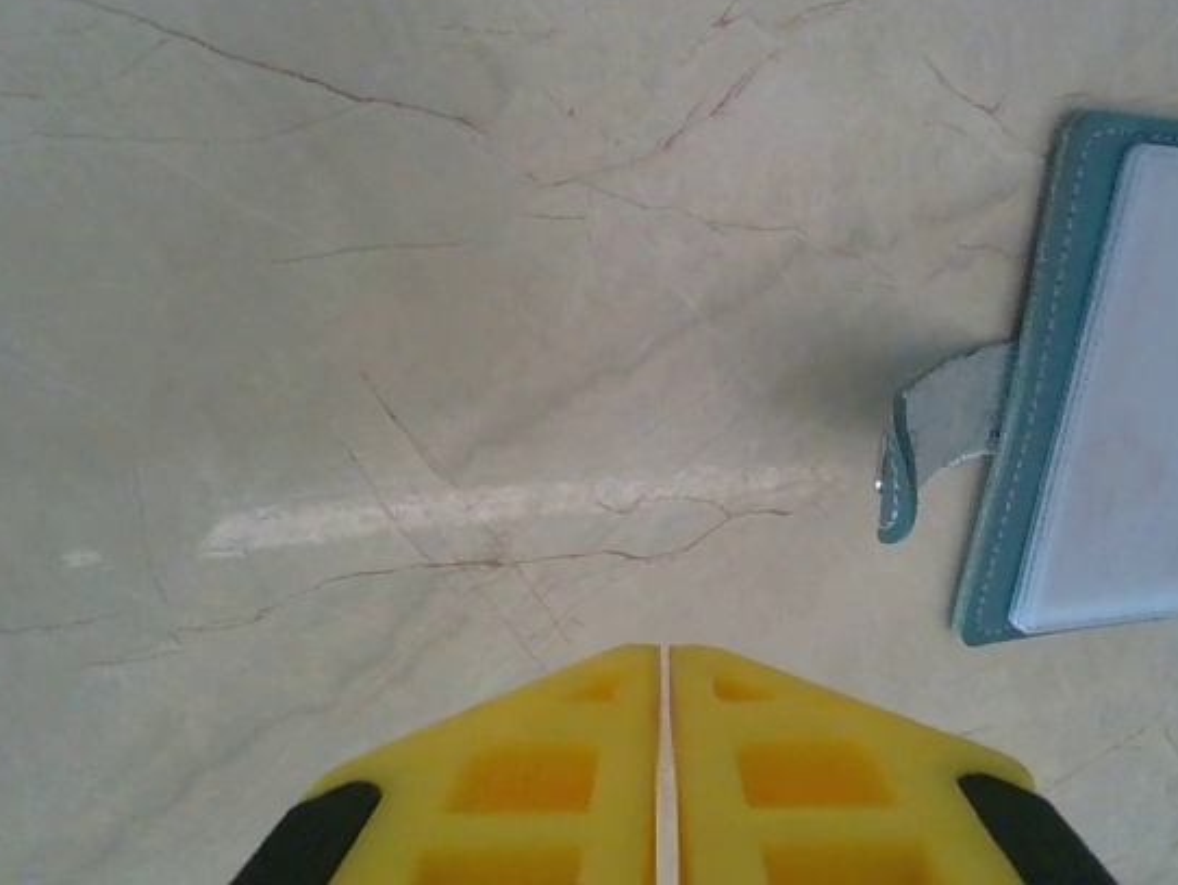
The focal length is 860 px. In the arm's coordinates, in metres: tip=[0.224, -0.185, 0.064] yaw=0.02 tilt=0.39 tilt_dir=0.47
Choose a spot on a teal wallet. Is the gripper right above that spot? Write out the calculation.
Teal wallet: pixel (1172, 416)
Where the gripper would land: (559, 504)
Error right in the image ~ 0.115 m
Error up in the image ~ 0.005 m
Image right, in the arm's axes = (cos(yaw), sin(yaw)) = (cos(0.02), sin(0.02)) = (1.000, 0.020)
Image up, in the arm's axes = (-sin(yaw), cos(yaw)) = (-0.020, 1.000)
Move = error right * image right + error up * image up = 0.115 * (1.000, 0.020) + 0.005 * (-0.020, 1.000) = (0.115, 0.007) m
Target = tip + move = (0.224, -0.185) + (0.115, 0.007) = (0.339, -0.178) m
Distance to move = sqrt(0.115**2 + 0.007**2) = 0.115 m
Lined up (within 0.02 m)? 0.115 >= 0.02, so no
